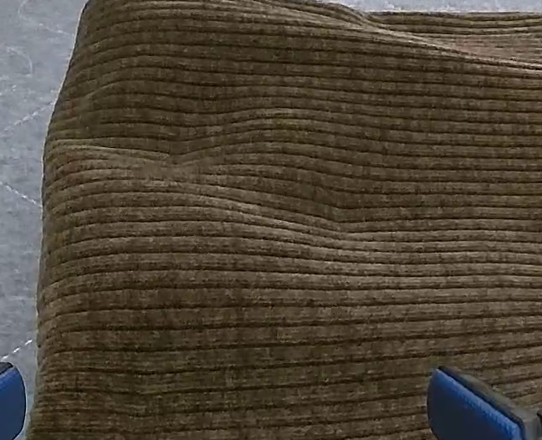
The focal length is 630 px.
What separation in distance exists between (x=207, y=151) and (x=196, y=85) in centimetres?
3.1

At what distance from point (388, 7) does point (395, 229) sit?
280mm

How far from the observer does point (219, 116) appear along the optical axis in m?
0.268

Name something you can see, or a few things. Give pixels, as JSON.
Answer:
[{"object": "brown corduroy pants", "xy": [356, 246]}]

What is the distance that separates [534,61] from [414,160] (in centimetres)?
10.7

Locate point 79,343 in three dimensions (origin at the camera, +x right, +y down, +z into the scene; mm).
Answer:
(-65, 42, 202)

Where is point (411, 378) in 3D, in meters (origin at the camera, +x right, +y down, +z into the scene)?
(0.053, 0.059, 0.222)

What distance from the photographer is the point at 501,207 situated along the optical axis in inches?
11.00

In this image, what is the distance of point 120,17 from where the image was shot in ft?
0.878

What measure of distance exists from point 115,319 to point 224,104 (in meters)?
0.112

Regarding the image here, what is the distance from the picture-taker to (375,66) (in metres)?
0.287

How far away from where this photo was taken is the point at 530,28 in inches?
13.74

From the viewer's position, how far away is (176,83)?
267 mm

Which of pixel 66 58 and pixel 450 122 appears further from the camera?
pixel 66 58

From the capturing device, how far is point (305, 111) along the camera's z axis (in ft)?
0.904

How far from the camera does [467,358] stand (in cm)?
23.2
